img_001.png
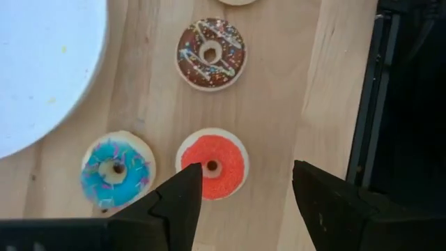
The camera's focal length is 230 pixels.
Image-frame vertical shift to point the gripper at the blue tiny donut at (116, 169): Down
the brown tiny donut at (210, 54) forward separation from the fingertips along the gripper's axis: 2.6 inches
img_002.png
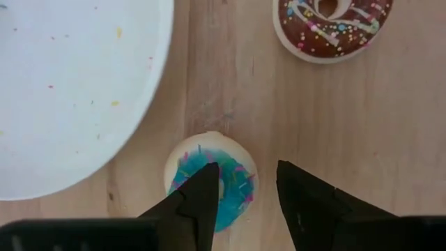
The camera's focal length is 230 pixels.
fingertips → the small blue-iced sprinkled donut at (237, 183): 0.4 inches
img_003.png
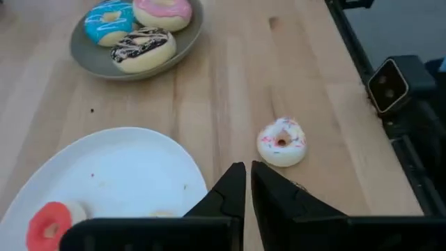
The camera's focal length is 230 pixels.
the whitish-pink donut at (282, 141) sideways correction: 1.9 inches to the right
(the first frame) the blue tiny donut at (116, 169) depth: 6.2 inches
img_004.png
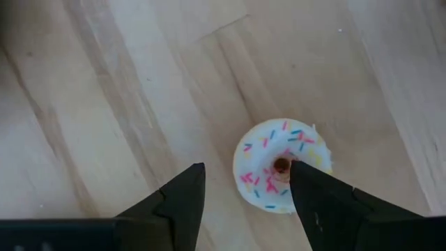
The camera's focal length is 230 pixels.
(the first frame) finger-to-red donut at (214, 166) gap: 1.9 inches
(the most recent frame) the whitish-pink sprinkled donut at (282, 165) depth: 4.6 inches
